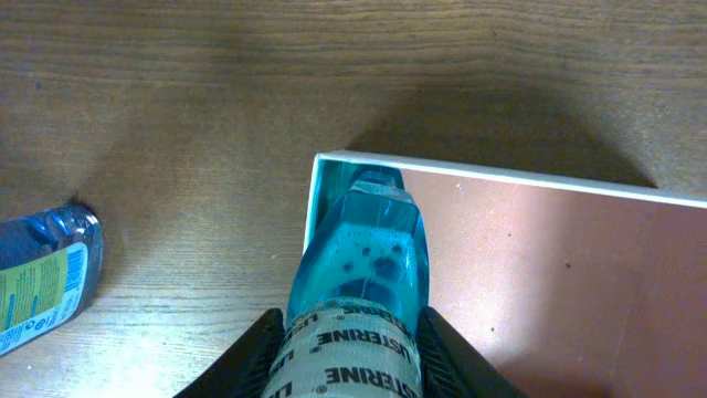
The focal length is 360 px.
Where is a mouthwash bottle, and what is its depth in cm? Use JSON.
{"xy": [347, 357], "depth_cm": 7.0}
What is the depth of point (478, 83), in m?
0.213
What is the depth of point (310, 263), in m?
0.102
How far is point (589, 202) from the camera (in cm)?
21.5
